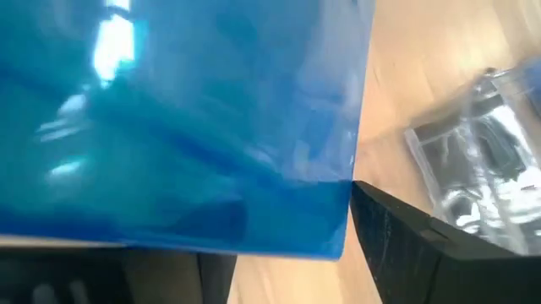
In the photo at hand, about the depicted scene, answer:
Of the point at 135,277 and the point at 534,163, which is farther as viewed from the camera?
the point at 534,163

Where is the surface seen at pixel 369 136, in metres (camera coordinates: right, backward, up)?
(0.082, -0.222, 0.013)

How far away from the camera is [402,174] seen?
0.733 ft

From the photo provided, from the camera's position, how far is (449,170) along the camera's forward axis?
23.7cm

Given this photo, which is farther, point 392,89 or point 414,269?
point 392,89

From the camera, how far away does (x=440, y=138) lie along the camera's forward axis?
24.2 centimetres

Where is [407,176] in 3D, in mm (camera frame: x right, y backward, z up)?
(113, -224, -20)

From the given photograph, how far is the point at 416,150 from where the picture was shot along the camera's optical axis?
232 mm

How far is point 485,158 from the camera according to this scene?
25.3 cm

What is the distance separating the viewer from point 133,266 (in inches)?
1.46

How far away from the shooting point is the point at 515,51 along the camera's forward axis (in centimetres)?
30.7

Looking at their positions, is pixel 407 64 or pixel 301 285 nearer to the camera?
pixel 301 285

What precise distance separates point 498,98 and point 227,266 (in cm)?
33.1

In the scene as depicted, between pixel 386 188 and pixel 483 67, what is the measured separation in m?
0.19

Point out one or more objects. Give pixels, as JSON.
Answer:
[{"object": "case", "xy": [343, 241]}]

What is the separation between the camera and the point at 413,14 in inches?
10.66

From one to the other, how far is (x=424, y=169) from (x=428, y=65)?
105 millimetres
